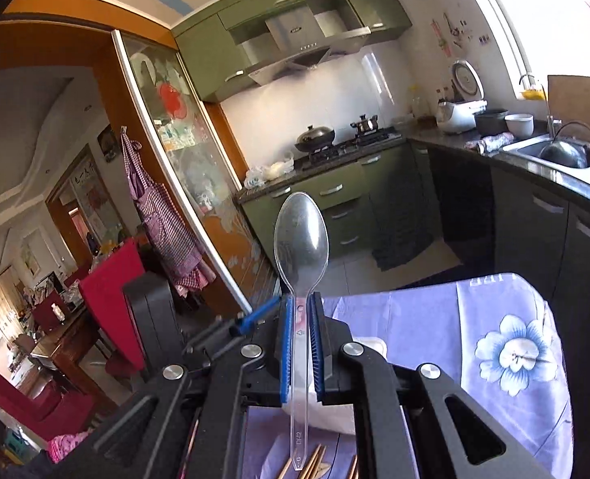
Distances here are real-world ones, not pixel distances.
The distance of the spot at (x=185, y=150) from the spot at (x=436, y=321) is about 4.9 feet.
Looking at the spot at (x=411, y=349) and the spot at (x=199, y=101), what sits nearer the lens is the spot at (x=411, y=349).
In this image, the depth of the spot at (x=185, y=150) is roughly 4.4 feet.
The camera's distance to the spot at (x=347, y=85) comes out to 6.1 feet.
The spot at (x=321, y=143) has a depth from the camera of 5.7 feet.
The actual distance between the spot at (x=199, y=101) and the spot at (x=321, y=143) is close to 3.4 feet.
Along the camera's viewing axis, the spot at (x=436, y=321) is 1.2 feet out.
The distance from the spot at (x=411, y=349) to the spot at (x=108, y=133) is 10.6 feet.
